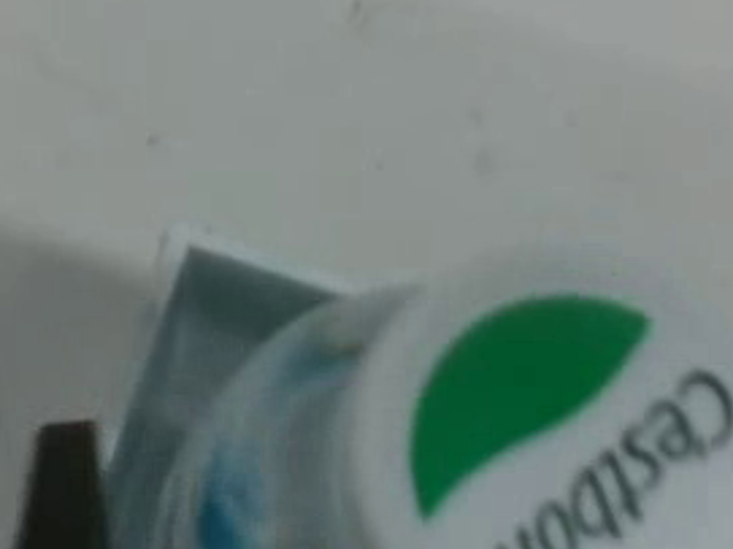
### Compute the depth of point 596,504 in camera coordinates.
109mm

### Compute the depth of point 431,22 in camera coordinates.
329mm

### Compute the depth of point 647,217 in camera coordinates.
322mm

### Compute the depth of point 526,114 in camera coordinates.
325mm

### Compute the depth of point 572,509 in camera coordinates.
109mm

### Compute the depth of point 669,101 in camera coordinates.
329mm

